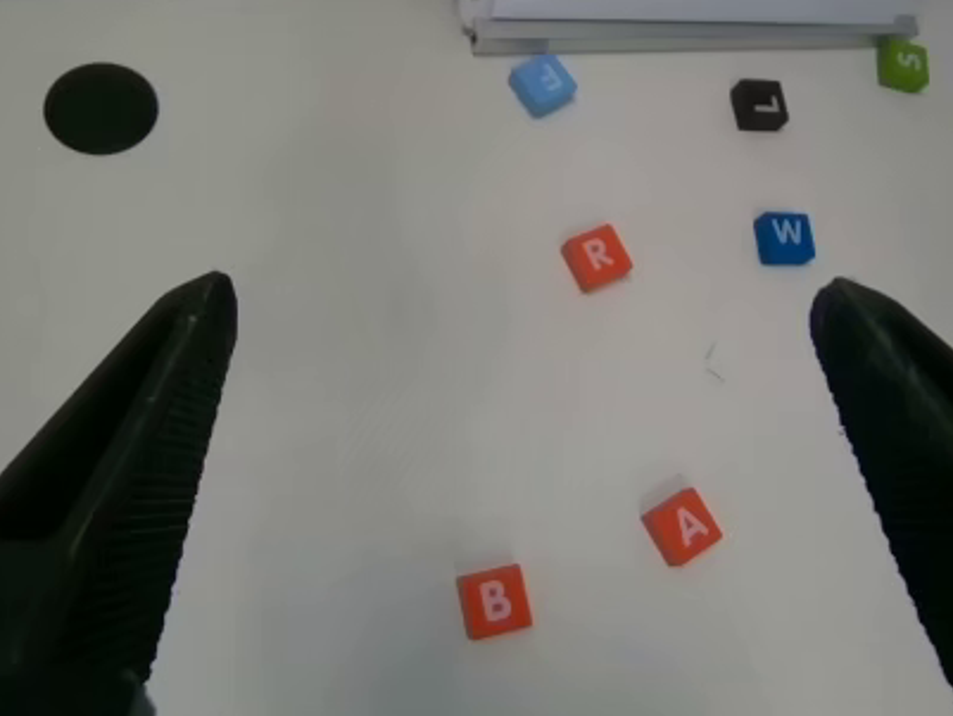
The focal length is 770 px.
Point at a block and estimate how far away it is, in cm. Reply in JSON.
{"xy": [490, 591], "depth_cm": 36.5}
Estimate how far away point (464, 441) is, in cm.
40.1
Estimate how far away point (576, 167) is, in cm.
46.8
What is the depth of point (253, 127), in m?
0.433
